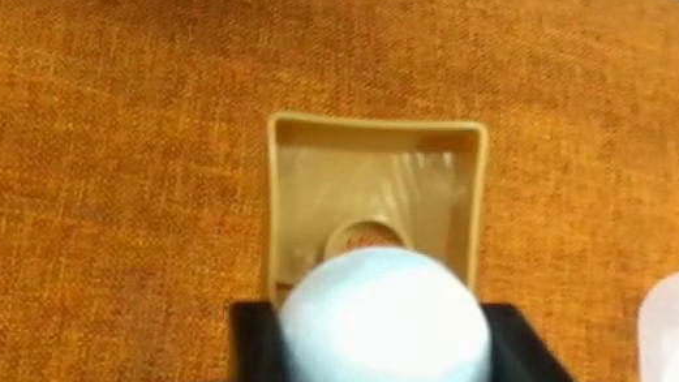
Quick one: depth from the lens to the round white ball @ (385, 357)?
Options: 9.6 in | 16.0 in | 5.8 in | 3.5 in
5.8 in
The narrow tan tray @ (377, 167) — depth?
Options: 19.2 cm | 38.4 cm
19.2 cm
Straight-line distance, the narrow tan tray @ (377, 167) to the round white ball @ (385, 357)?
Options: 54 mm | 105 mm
54 mm
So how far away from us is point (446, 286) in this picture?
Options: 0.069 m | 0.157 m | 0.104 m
0.157 m
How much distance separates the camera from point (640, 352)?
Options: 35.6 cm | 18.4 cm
35.6 cm
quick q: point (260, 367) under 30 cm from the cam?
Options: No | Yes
Yes
